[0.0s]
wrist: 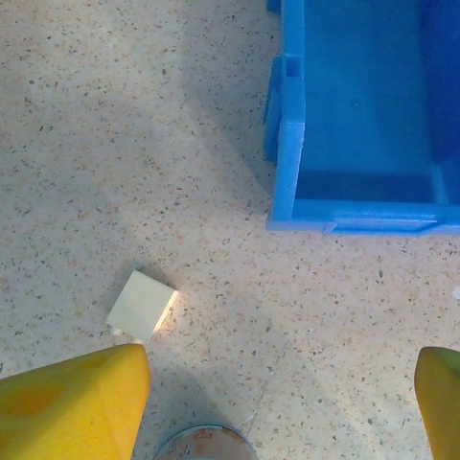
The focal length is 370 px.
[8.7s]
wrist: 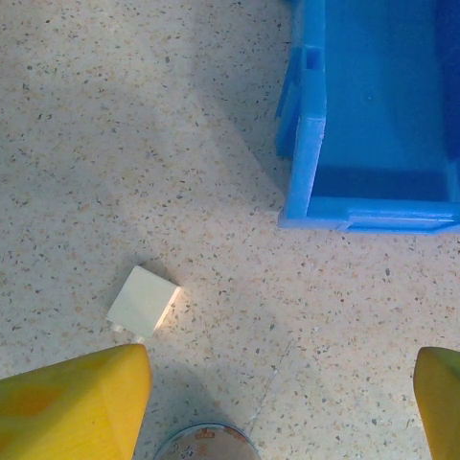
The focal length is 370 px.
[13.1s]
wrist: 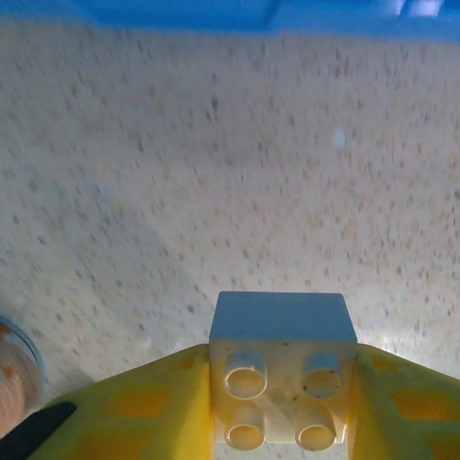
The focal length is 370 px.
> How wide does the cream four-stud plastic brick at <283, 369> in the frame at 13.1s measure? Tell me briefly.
About 3.0cm.
